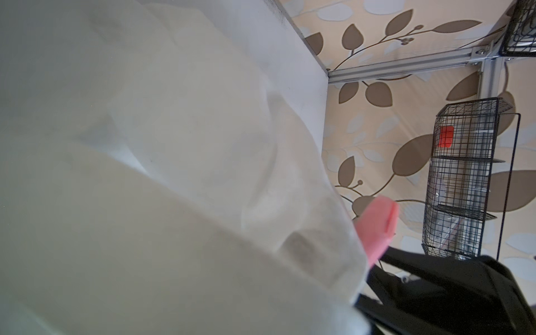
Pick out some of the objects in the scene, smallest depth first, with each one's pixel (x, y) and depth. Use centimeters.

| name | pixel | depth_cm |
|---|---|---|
| red plastic object | [446, 133] | 43.1 |
| aluminum profile frame | [487, 51] | 46.5 |
| black wire basket | [462, 159] | 48.7 |

